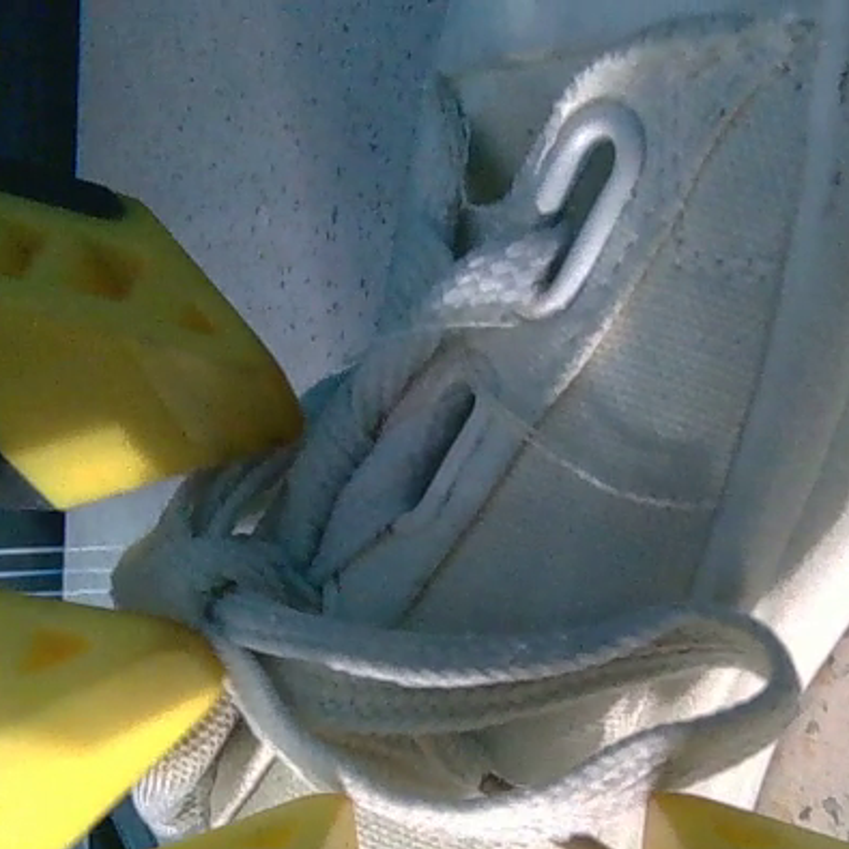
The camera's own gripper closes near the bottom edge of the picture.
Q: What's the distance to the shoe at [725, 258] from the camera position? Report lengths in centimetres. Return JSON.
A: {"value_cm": 8.6}
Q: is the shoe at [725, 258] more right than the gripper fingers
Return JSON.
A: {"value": true}
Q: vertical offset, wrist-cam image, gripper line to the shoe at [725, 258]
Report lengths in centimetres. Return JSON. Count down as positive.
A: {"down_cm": -5.9}
